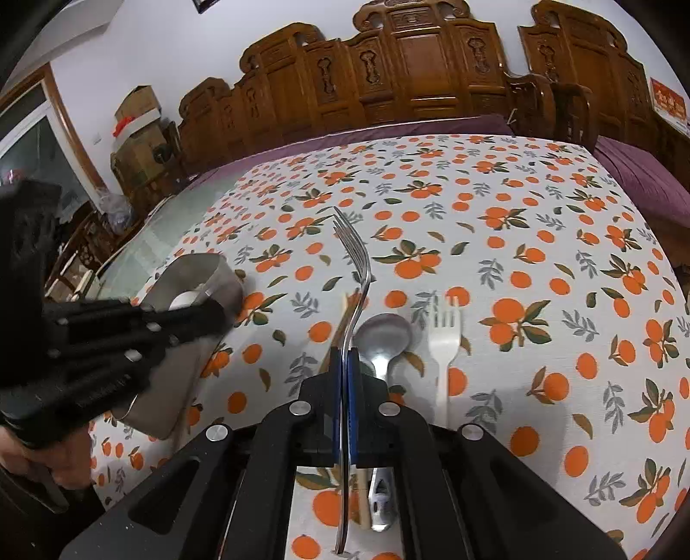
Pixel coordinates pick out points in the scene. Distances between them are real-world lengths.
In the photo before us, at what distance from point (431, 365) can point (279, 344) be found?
0.427 ft

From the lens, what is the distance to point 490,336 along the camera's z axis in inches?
6.81

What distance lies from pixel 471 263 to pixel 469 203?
107 mm

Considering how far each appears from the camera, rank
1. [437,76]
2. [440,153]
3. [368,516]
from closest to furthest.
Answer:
[368,516] < [440,153] < [437,76]

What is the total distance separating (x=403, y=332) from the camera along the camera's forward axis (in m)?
0.193

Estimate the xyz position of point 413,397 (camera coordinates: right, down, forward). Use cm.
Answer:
(4.7, 7.2, 16.4)

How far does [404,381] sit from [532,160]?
414 millimetres

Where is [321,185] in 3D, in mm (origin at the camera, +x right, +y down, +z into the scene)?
(-37, -178, 426)

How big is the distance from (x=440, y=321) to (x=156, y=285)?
1.086 ft

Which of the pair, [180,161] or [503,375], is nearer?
[503,375]

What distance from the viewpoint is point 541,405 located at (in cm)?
12.6

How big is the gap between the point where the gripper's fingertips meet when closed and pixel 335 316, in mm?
103

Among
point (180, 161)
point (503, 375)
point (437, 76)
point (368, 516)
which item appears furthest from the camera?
point (180, 161)

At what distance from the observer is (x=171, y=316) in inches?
5.10

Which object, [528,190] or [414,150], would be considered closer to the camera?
[528,190]

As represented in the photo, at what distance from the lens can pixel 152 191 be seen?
1431 mm

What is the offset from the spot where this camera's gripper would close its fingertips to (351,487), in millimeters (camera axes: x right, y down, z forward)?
(4, 87, 4)

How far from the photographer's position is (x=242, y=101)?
1.179m

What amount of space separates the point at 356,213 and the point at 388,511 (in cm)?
31.7

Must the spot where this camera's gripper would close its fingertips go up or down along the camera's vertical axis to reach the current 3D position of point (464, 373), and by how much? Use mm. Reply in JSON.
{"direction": "down", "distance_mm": 20}

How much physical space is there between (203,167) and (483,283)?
201.2cm

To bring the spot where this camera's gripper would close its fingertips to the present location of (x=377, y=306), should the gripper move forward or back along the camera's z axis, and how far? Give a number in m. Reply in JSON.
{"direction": "forward", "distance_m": 0.095}

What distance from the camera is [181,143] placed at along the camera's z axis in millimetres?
1531

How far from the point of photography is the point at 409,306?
0.702 feet

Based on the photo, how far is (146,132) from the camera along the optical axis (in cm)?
131.4

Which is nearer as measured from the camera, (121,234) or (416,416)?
(416,416)

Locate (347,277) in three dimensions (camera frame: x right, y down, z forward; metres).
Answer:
(0.004, -0.013, 0.259)
